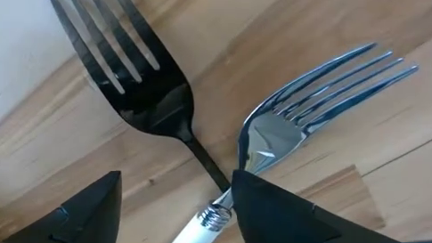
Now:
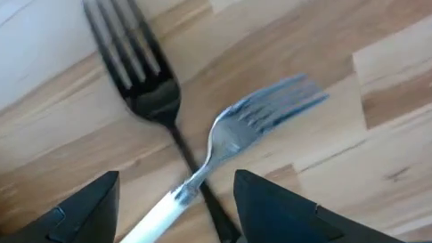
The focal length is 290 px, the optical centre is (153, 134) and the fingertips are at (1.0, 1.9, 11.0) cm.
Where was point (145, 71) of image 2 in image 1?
[139, 70]
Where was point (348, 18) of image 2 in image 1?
out of view
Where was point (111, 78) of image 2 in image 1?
[97, 85]
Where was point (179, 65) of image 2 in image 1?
[184, 56]
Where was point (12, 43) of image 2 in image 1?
out of view
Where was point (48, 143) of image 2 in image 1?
[43, 170]
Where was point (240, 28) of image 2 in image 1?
out of view
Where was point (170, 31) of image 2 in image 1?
[166, 11]
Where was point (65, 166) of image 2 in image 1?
[67, 194]
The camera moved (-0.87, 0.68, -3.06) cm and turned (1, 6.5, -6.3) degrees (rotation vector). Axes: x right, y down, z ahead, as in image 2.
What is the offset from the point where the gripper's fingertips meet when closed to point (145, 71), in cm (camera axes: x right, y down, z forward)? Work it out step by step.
Same point in image 1: (139, 70)
Lens distortion: small
With the camera's turn undone = (139, 70) rotated by (-1, -6.5, 6.3) degrees = (113, 72)
Disparity in x = 113 − 145 = -32 px
Pixels from centre = 113 − 153 = -40 px
Depth = (focal length × move right − pixels from centre × move ahead) ÷ disparity = (290 × (-0.87) − (-40) × (-3.06)) ÷ (-32) = (-252.3 − 122.4) ÷ (-32) = -374.7 ÷ (-32) = 11.7 cm
Right of the camera = (x − centre x) × depth ÷ focal length = (145 − 153) × 11.7 ÷ 290 = -0.3 cm
Down from the camera = (y − centre y) × depth ÷ focal length = (71 − 134) × 11.7 ÷ 290 = -2.5 cm
From the fingertips = (right, down, depth) − fingertips = (-0.3, -2.5, 11.7) − (1.0, 1.9, 11.0) = (-1.3, -4.4, 0.7) cm
Between the fingers? no
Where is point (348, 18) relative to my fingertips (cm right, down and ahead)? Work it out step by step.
Same point in image 1: out of view, so can't triangulate
Estimated depth ≈ 12.0 cm
Right of the camera ≈ 8.2 cm
Down from the camera ≈ -4.9 cm
From the fingertips = (right, down, depth) − fingertips = (8.2, -4.9, 12.0) − (1.0, 1.9, 11.0) = (7.2, -6.8, 1.0) cm
Between the fingers? no
